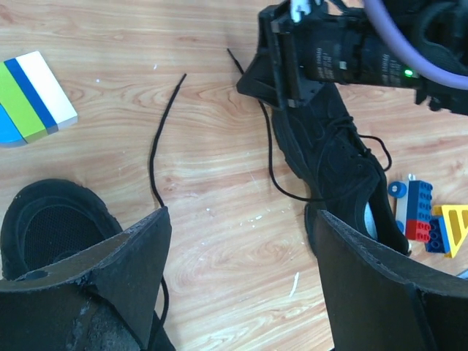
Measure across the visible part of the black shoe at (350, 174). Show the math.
Actual size ≈ 9.5 cm
Edges: (310, 189), (380, 164)
Size in pixels = √((380 − 310)² + (189 − 164)²) = 74 px
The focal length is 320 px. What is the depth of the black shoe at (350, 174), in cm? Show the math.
Distance from the camera = focal length × actual size / size in pixels = 320 × 9.5 / 74 = 41.1 cm
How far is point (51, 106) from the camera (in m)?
0.280
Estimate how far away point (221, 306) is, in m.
0.376
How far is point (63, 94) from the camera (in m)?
0.286
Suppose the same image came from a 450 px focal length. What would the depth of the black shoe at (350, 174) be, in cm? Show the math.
Distance from the camera = focal length × actual size / size in pixels = 450 × 9.5 / 74 = 57.8 cm
